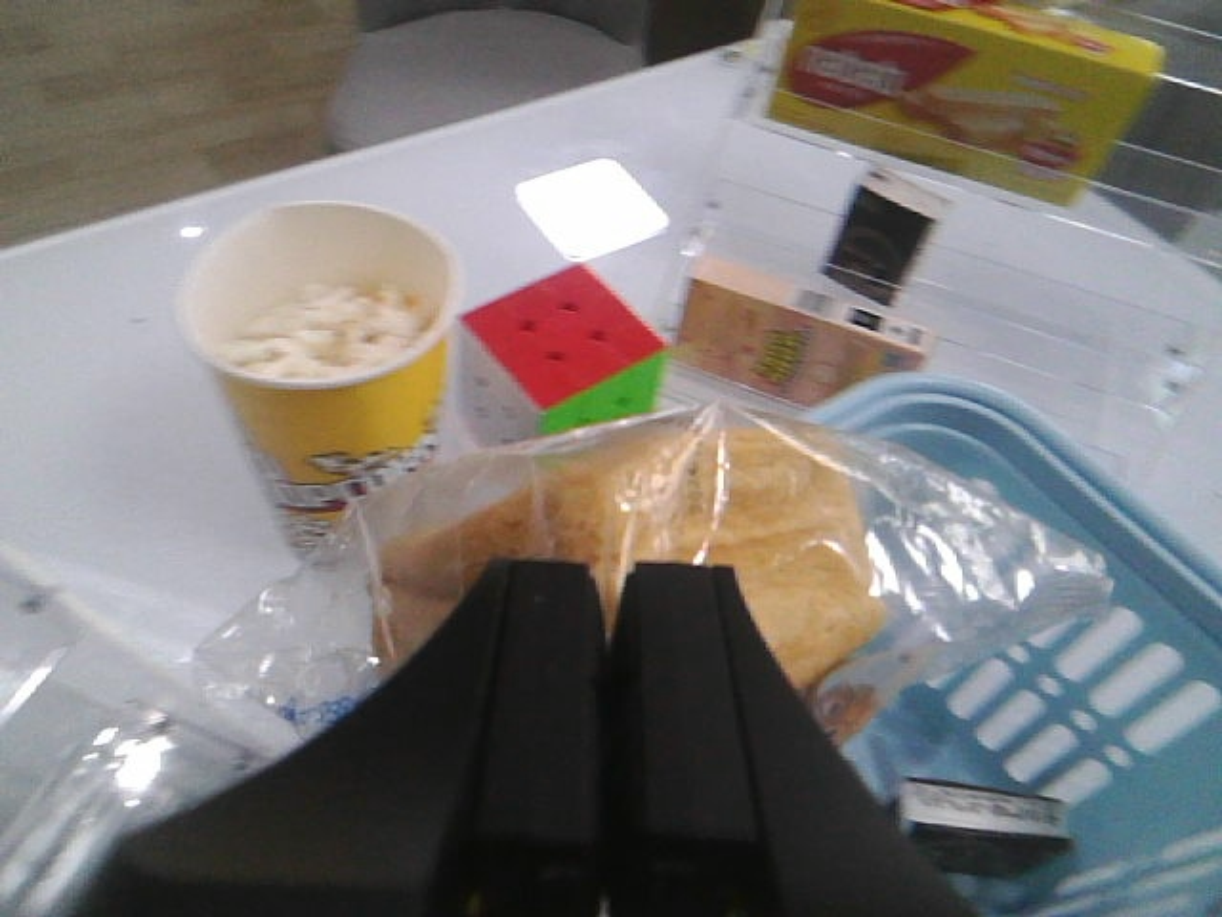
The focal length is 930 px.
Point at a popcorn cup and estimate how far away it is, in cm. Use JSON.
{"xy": [329, 440], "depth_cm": 42.2}
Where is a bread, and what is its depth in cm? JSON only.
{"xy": [757, 501], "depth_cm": 14.9}
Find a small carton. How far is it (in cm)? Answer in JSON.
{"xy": [1016, 96], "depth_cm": 52.0}
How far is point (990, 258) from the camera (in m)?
0.77
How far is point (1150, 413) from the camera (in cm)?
67.0
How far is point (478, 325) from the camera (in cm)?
53.4
